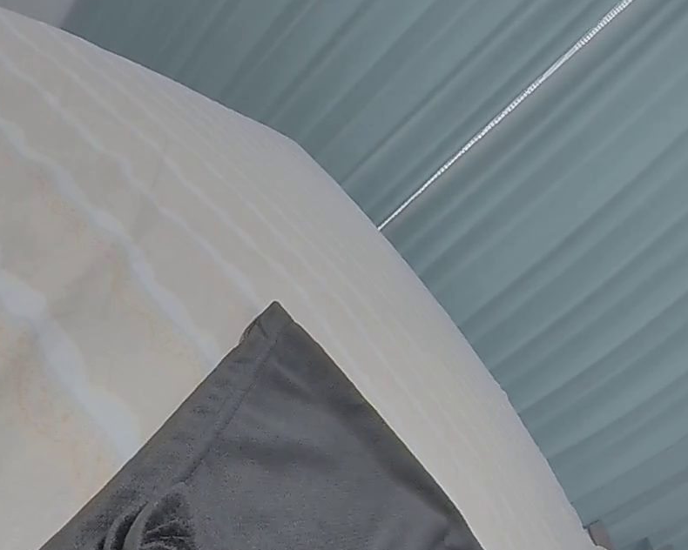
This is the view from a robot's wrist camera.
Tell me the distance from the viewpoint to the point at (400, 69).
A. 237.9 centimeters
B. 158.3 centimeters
B.
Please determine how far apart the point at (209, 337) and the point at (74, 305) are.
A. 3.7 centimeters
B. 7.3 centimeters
B.
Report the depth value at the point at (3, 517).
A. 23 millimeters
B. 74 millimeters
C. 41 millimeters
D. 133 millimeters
B.
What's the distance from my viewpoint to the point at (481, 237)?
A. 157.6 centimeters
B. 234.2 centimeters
A.
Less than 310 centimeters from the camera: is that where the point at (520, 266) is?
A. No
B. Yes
B.
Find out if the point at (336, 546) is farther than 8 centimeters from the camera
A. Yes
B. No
A.
